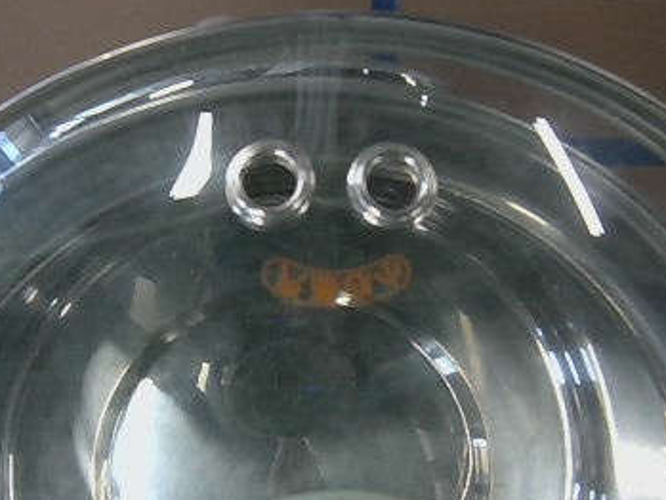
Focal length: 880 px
delta depth pixel x=474, y=409 vs pixel x=325, y=94, in cm? Digits only. -> 7.0
delta depth pixel x=373, y=310 vs pixel x=271, y=90, in cm? Digits only. -> 6.2
So how far away from us is pixel x=151, y=464 in this picture, in cm? Digits only. -> 26.8
How far away from the viewer does pixel x=291, y=355 sit, in cm? Digits only. -> 26.7
how far away is pixel x=546, y=481 from the camera in this shot
Use cm. Digits only. -> 27.2
